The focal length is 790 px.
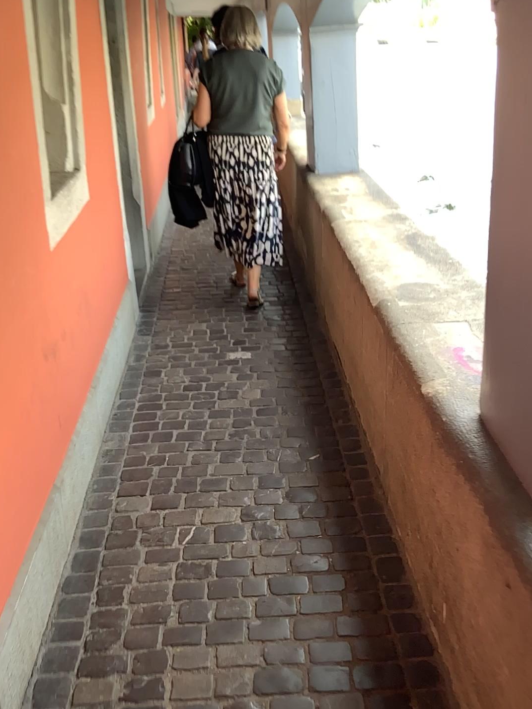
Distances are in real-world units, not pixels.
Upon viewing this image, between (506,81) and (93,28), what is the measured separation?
237cm

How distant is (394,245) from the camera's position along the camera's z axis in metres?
3.29

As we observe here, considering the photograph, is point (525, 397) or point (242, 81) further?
point (242, 81)

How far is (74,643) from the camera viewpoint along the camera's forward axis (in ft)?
6.62

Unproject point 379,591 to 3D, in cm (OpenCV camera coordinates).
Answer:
(31, 65, 215)

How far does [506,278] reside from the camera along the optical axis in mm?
1476

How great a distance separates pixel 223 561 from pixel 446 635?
0.74 meters

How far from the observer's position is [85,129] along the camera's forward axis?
3.17m

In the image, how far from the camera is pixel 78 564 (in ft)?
7.66

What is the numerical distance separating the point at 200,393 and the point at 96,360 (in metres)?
0.58

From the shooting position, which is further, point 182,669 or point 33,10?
point 33,10

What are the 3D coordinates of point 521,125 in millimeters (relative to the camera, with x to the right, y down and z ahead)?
(450, -403, 1371)

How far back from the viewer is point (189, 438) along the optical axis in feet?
10.1

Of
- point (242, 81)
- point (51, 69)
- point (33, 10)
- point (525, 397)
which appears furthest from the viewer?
point (242, 81)

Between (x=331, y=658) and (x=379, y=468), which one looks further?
(x=379, y=468)

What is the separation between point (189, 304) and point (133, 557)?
2.52 m

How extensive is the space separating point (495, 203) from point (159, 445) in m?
1.87

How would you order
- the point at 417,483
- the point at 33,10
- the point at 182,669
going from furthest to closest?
the point at 33,10, the point at 417,483, the point at 182,669

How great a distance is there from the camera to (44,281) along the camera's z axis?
2289 mm

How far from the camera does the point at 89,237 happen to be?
3104mm

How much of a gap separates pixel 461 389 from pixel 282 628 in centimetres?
76

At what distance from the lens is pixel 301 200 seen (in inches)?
189

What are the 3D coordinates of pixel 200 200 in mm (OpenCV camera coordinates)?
(-380, -905, 4634)
